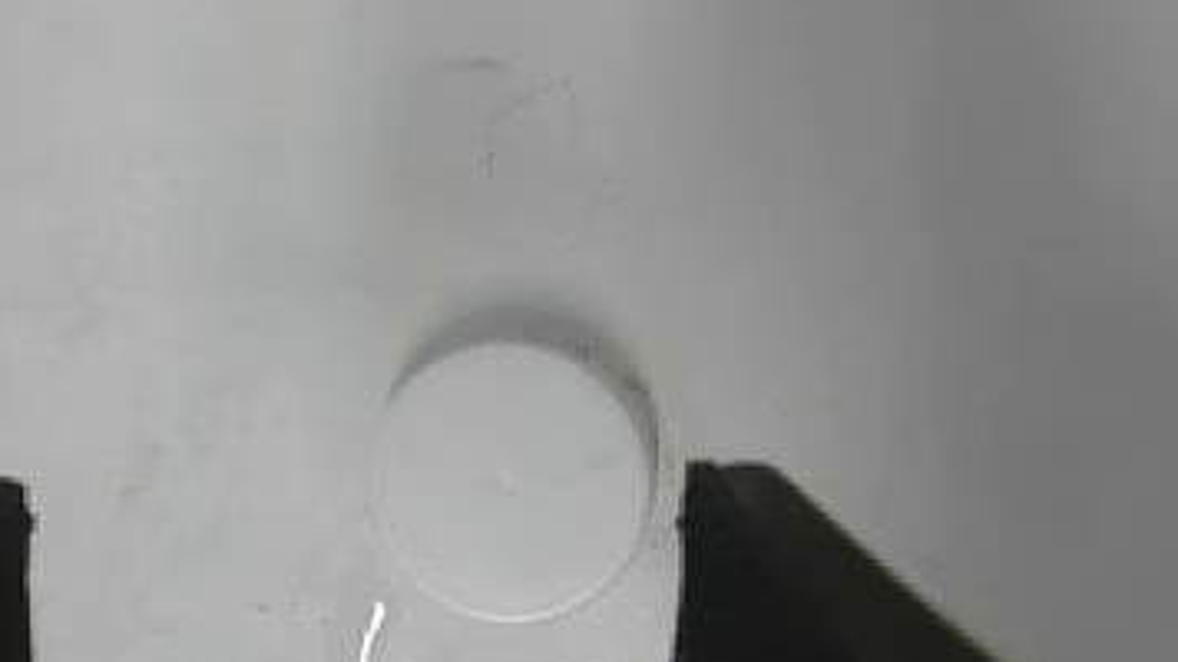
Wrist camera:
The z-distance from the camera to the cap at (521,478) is 22.3 cm.
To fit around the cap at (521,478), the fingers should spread 4.0 cm.
